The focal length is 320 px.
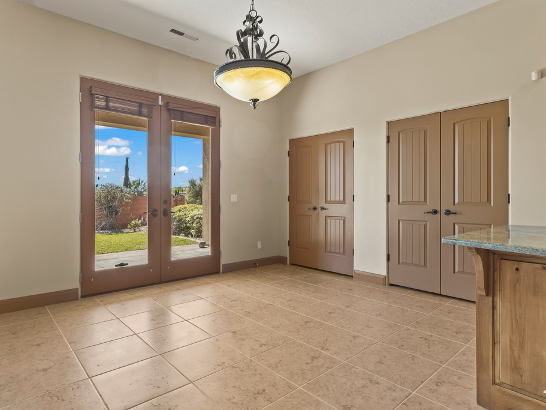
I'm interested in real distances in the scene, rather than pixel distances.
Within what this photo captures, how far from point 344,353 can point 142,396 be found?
1450 mm

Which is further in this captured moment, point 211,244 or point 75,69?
point 211,244

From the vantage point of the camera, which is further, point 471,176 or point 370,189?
point 370,189

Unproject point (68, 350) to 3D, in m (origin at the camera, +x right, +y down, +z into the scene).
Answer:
(-1.60, 1.14, 2.43)

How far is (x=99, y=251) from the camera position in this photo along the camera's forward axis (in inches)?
153

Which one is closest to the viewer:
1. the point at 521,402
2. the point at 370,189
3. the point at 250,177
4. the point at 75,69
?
the point at 521,402

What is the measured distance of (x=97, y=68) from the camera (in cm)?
383

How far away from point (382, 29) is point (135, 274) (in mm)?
4466

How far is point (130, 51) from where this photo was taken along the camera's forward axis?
409cm

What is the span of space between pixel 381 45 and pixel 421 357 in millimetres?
3944

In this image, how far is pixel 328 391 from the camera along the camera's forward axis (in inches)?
77.4

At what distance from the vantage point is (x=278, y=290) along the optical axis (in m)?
4.18

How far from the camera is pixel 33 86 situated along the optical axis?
3.39 m

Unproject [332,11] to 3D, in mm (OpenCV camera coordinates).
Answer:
(671, -2178, 3582)

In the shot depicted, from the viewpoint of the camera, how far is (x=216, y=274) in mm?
5024

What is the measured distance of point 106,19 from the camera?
12.0 feet

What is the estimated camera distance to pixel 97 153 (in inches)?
152

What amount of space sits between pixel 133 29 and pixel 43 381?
3.82m

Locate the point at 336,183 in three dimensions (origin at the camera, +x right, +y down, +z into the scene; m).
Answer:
(1.00, -0.34, 5.05)

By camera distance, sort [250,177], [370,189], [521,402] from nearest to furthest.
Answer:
[521,402] < [370,189] < [250,177]

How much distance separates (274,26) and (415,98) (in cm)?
202

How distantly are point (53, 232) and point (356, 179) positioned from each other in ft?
13.1
